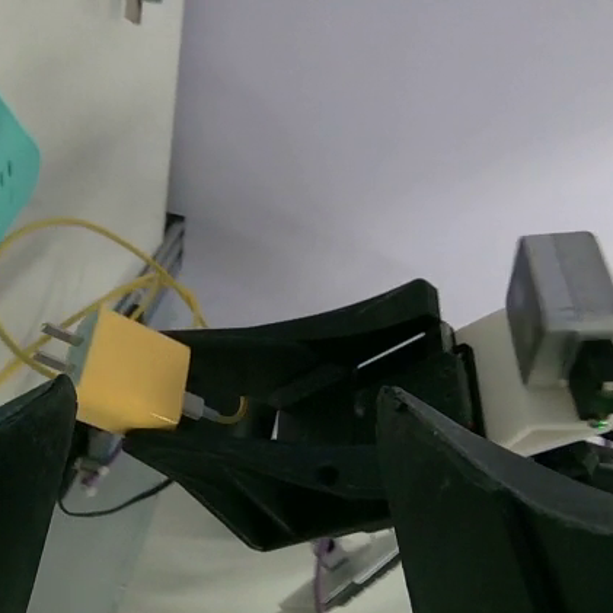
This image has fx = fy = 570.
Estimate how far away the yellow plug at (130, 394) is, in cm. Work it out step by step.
True size ≈ 4.1 cm
Edge pixels: (119, 433), (150, 329)
Size in pixels = √((150 − 119)² + (433 − 329)²) = 109 px
Distance = focal length × true size ÷ size in pixels = 570 × 4.1 ÷ 109 = 21.4 cm
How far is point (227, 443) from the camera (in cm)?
21.3
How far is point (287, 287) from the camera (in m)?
0.75
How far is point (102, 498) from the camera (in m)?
0.62
